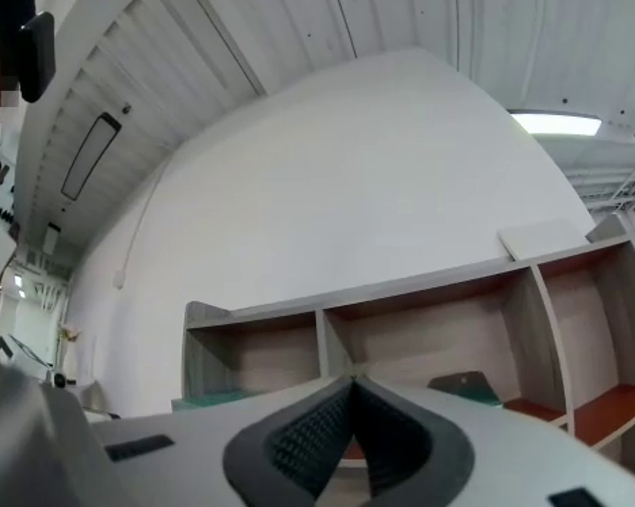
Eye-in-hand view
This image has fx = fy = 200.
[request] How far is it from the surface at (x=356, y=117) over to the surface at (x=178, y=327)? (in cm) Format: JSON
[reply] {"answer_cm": 95.4}
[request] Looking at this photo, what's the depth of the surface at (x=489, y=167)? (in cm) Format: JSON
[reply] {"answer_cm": 40.1}
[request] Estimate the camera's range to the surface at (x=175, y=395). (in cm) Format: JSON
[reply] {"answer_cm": 49.2}
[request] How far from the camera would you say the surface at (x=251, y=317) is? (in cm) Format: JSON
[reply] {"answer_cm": 32.7}
